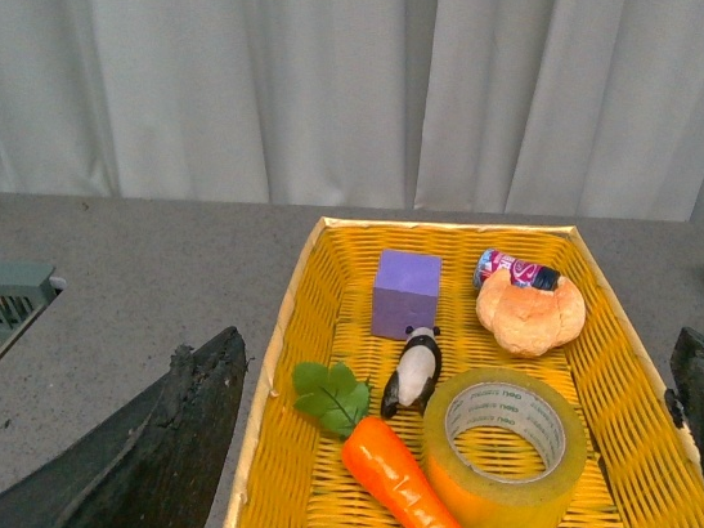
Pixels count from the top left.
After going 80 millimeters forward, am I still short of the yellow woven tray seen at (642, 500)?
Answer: Yes.
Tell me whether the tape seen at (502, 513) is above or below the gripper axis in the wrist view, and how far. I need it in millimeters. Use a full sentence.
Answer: In the eye-in-hand camera, the up/down gap between the gripper's aim and the tape seen at (502, 513) is 227 millimeters down.
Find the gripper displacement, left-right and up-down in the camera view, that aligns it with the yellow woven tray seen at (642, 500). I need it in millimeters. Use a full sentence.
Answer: You point straight at the yellow woven tray seen at (642, 500) after moving 151 millimeters right and 252 millimeters down.
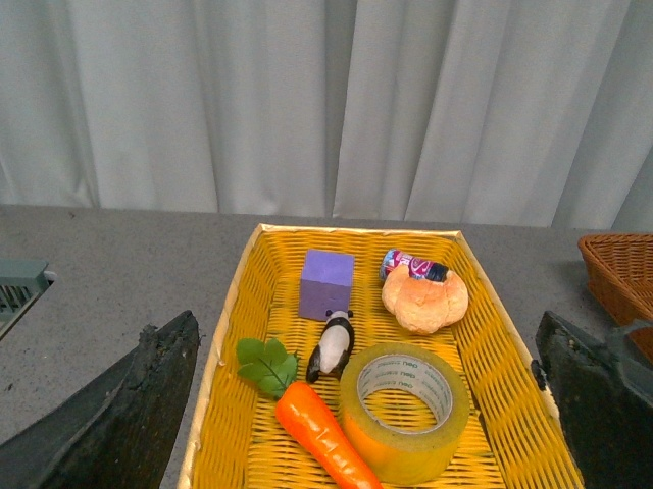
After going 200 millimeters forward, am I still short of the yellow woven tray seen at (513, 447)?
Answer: No.
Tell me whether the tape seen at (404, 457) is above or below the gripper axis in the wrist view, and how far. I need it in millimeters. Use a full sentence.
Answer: In the eye-in-hand camera, the up/down gap between the gripper's aim and the tape seen at (404, 457) is 227 millimeters down.
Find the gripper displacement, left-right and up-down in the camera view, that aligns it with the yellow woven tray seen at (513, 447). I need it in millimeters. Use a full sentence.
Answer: You point straight at the yellow woven tray seen at (513, 447) after moving 151 millimeters right and 252 millimeters down.
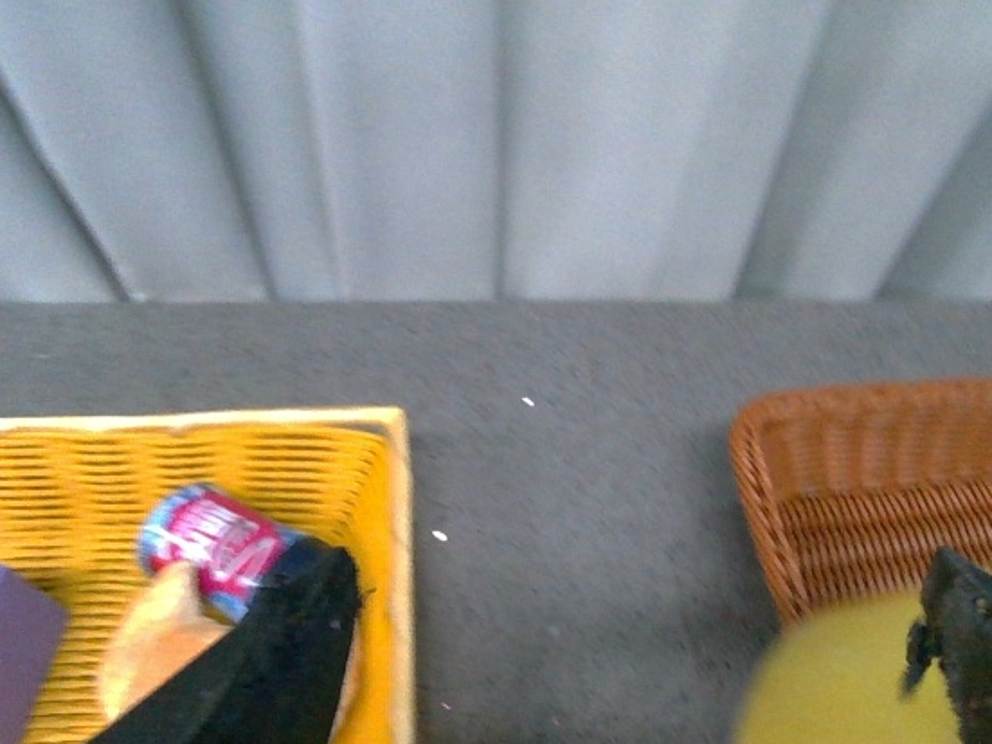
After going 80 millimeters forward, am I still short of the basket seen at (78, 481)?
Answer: Yes.
